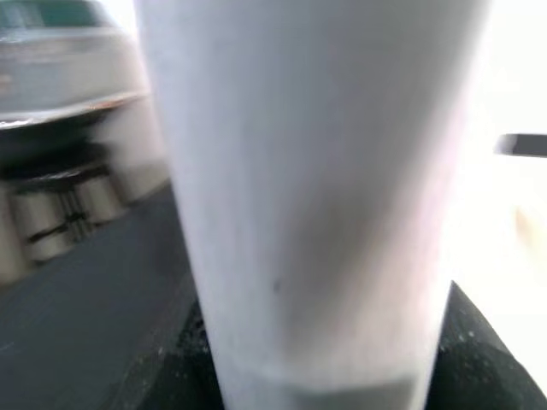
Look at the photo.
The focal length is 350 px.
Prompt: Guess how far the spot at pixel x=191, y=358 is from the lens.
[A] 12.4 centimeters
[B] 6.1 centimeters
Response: [B] 6.1 centimeters

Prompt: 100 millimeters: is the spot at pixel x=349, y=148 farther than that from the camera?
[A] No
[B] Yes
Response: [A] No

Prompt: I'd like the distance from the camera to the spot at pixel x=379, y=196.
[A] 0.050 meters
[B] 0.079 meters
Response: [A] 0.050 meters

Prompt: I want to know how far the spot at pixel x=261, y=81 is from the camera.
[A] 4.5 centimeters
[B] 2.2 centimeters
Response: [A] 4.5 centimeters

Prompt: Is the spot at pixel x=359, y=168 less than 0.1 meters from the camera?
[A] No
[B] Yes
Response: [B] Yes

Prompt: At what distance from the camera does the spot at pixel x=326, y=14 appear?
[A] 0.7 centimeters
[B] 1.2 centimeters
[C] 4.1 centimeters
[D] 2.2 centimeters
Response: [C] 4.1 centimeters

